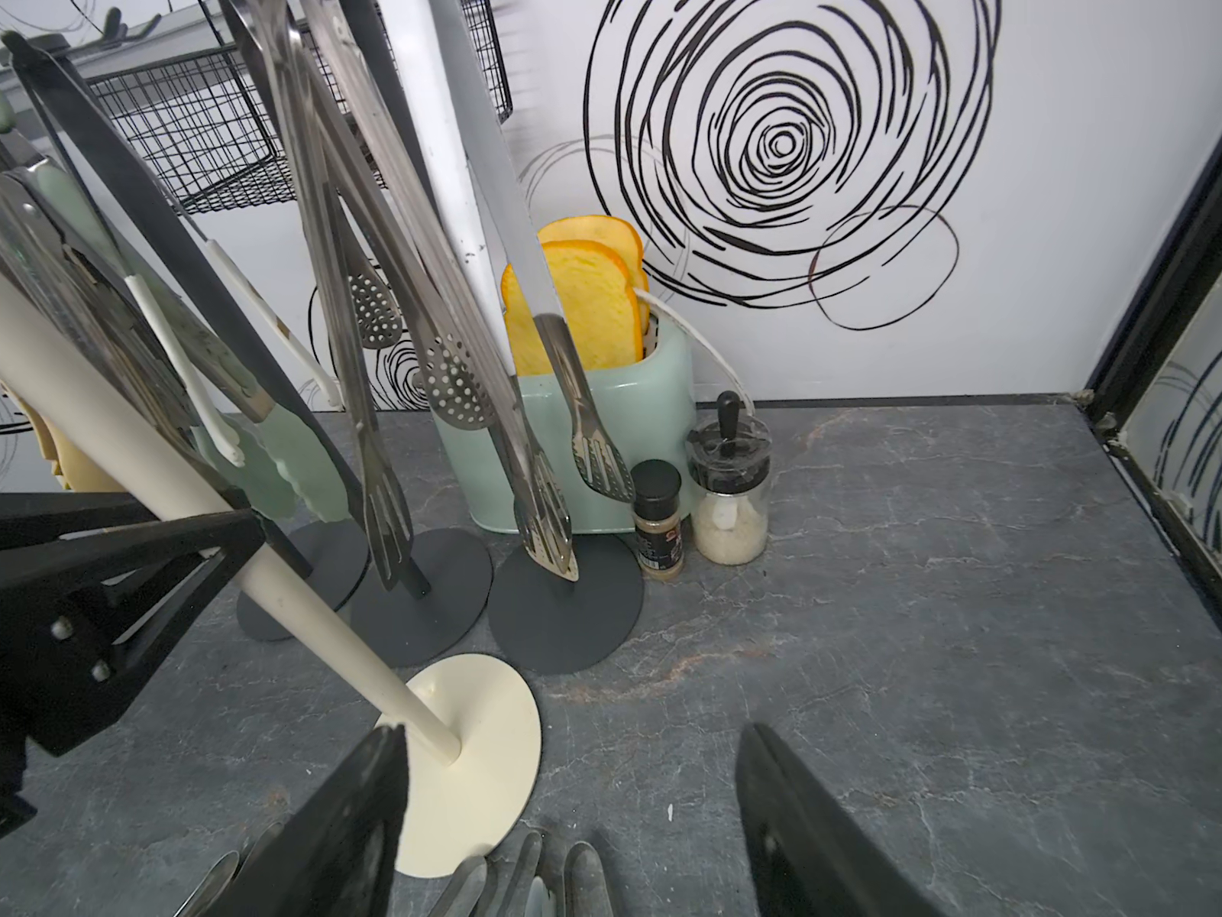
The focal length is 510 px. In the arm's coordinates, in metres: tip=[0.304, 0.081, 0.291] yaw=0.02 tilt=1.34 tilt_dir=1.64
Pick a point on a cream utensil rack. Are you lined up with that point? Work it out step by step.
Cream utensil rack: pixel (329, 628)
Going straight down, the gripper lands: below the image
Error right in the image: about -0.148 m
Error up in the image: about 0.103 m
Image right, in the arm's axes = (cos(yaw), sin(yaw)) = (cos(0.02), sin(0.02)) = (1.000, 0.020)
Image up, in the arm's axes = (-sin(yaw), cos(yaw)) = (-0.020, 1.000)
Move = error right * image right + error up * image up = -0.148 * (1.000, 0.020) + 0.103 * (-0.020, 1.000) = (-0.150, 0.100) m
New position = tip + move = (0.304, 0.081) + (-0.150, 0.100) = (0.154, 0.181) m
Length of the move = sqrt((-0.150)^2 + 0.100^2) = 0.180 m
Lined up (within 0.02 m)? 0.180 >= 0.02, so no
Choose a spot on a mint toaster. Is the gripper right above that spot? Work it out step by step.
Mint toaster: pixel (615, 406)
Going straight down, the gripper lands: below the image
Error right in the image: about 0.002 m
Error up in the image: about 0.281 m
Image right, in the arm's axes = (cos(yaw), sin(yaw)) = (cos(0.02), sin(0.02)) = (1.000, 0.020)
Image up, in the arm's axes = (-sin(yaw), cos(yaw)) = (-0.020, 1.000)
Move = error right * image right + error up * image up = 0.002 * (1.000, 0.020) + 0.281 * (-0.020, 1.000) = (-0.004, 0.281) m
New position = tip + move = (0.304, 0.081) + (-0.004, 0.281) = (0.300, 0.362) m
Length of the move = sqrt((-0.004)^2 + 0.281^2) = 0.281 m
Lined up (within 0.02 m)? 0.281 >= 0.02, so no
